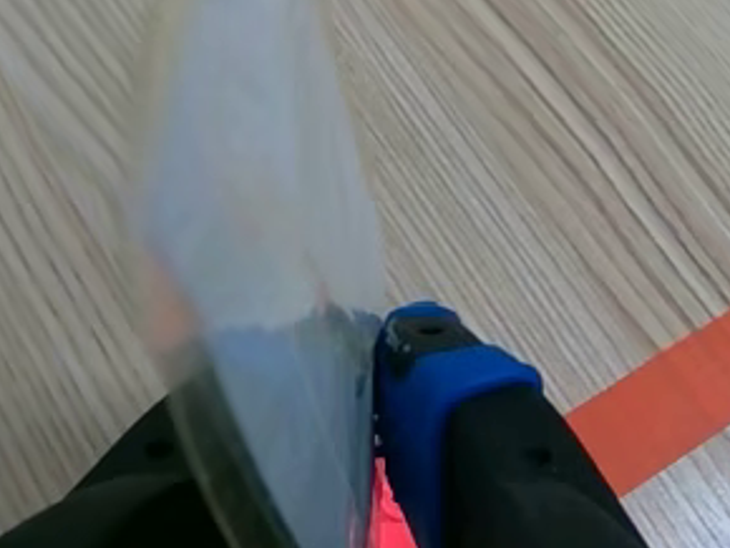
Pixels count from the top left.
Give me the range from the camera to point <643, 240>. Report lengths in m.
Answer:
Around 0.214 m.
Give me the range from the camera to point <285, 546>. Report lengths in m.
Answer:
Around 0.104 m.
Give me the range from the camera to point <419, 350>. Report lengths in m.
Answer:
Around 0.115 m.
Give me the range from the camera to point <351, 370>. Report lengths in m.
Answer:
Around 0.120 m.
Give me the range from the camera to point <23, 84>. Report lengths in m.
Answer:
Around 0.237 m.
Give me the range from the camera to point <117, 46>. Report lengths in m.
Answer:
Around 0.239 m.
What is the depth value of point <665, 323> in m?
Answer:
Around 0.207 m.
